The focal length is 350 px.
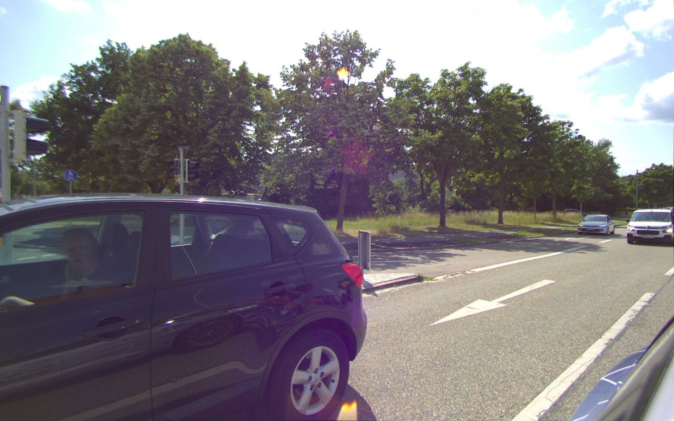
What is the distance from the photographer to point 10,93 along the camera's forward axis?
230 inches

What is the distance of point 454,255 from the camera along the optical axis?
12202 millimetres

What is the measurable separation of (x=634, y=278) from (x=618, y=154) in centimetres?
7561

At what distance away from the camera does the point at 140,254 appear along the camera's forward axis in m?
3.05

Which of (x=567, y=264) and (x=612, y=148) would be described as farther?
(x=612, y=148)

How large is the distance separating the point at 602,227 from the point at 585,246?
11108 mm

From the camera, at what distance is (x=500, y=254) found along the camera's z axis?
12.5 m

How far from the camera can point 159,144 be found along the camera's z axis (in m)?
19.9

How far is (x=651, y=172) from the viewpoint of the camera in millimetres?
77012

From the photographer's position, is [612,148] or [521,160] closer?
[521,160]

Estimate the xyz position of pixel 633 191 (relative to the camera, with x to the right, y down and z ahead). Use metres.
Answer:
(68.79, -3.34, 79.63)

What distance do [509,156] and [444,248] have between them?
14.4m

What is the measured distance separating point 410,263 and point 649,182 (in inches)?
3674

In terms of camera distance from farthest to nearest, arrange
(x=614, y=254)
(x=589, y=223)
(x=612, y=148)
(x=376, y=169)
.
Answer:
(x=612, y=148) > (x=589, y=223) > (x=376, y=169) > (x=614, y=254)

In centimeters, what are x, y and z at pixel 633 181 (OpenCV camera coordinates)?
(6890, -558, 7975)

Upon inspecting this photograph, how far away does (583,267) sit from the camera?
31.5 ft

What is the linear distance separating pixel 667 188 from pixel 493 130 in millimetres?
78850

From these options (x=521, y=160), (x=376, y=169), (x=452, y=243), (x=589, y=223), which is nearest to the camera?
(x=452, y=243)

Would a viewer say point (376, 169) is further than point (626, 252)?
Yes

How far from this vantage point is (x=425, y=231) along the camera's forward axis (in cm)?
2339

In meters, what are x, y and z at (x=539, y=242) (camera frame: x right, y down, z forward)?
(10.69, 1.78, 18.05)

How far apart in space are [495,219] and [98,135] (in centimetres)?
3603

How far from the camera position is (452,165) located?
24.9 metres
